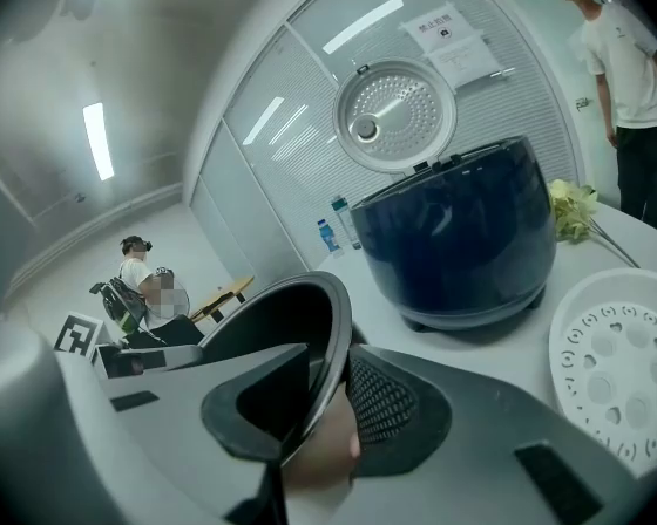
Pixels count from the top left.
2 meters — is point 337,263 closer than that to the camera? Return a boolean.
true
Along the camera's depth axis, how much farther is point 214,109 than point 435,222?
~1.194 meters
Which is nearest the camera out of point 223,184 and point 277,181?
point 277,181
